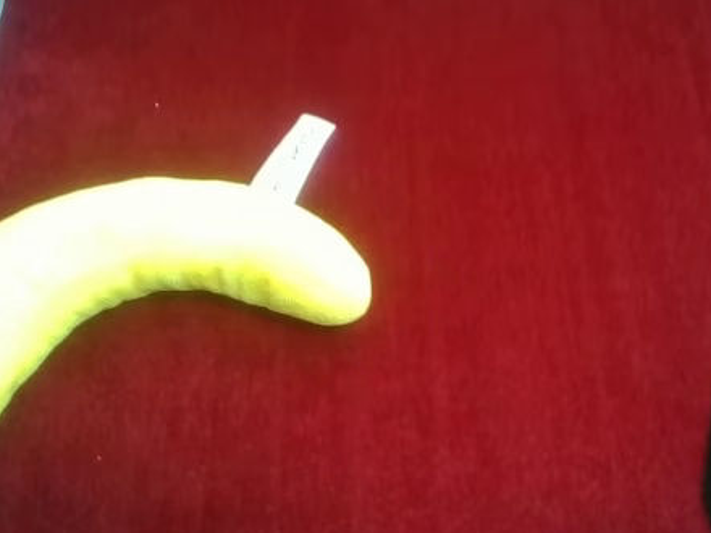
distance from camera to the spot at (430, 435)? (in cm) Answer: 37.6 centimetres
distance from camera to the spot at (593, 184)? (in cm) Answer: 43.1 centimetres
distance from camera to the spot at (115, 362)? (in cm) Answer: 39.9 centimetres
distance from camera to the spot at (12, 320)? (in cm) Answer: 35.2 centimetres
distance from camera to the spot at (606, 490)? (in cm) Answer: 36.1 centimetres
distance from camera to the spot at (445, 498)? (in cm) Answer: 36.3 centimetres
